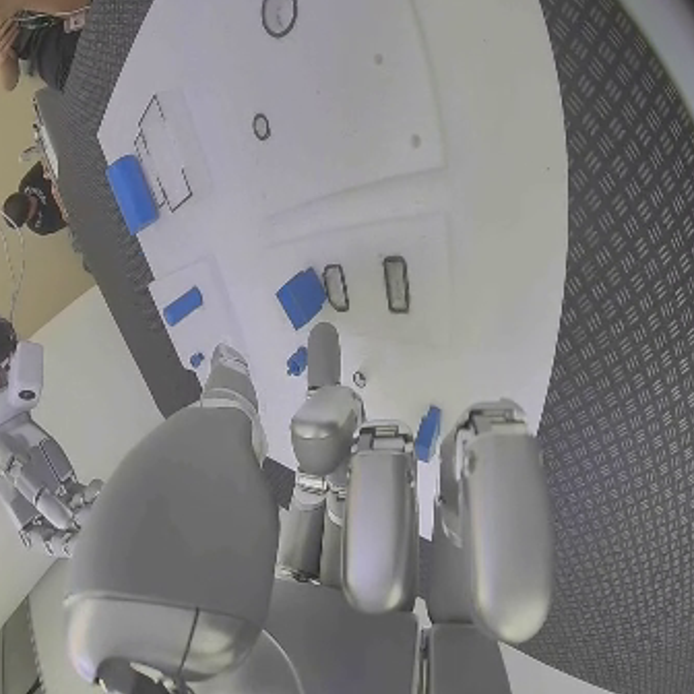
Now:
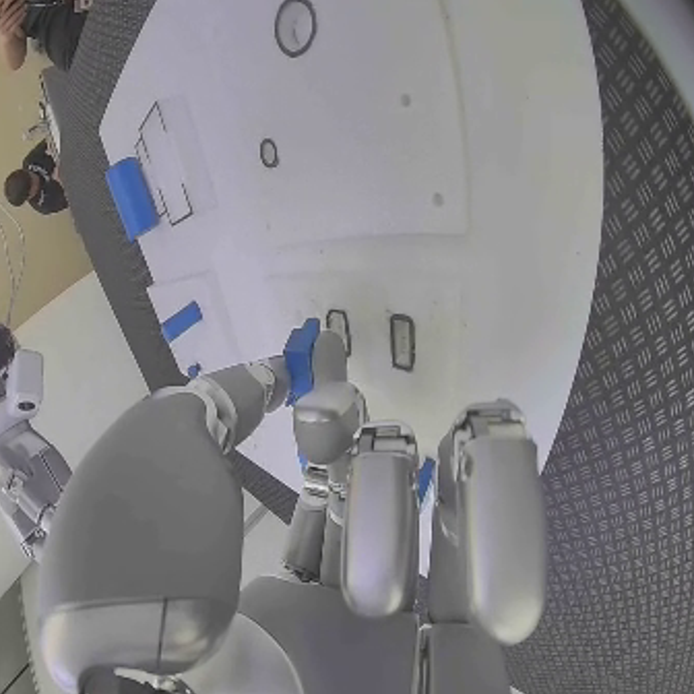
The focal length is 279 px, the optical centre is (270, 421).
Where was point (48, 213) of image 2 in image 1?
[46, 234]
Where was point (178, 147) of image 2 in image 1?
[176, 134]
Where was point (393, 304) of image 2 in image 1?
[385, 248]
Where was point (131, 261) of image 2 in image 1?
[131, 259]
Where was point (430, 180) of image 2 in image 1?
[407, 125]
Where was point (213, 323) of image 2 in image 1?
[214, 304]
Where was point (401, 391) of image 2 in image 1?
[399, 337]
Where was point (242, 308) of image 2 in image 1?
[242, 284]
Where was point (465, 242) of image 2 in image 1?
[445, 178]
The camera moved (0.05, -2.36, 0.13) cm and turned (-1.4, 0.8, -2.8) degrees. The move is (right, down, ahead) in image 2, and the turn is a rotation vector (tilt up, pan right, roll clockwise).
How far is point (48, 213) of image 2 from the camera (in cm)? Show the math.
Match in image 1: (46, 234)
Lens distortion: too large to triangulate
Estimated depth: about 150.3 cm
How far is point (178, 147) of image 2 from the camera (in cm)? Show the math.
Match in image 1: (176, 134)
Lens distortion: too large to triangulate
Estimated depth: about 14.1 cm
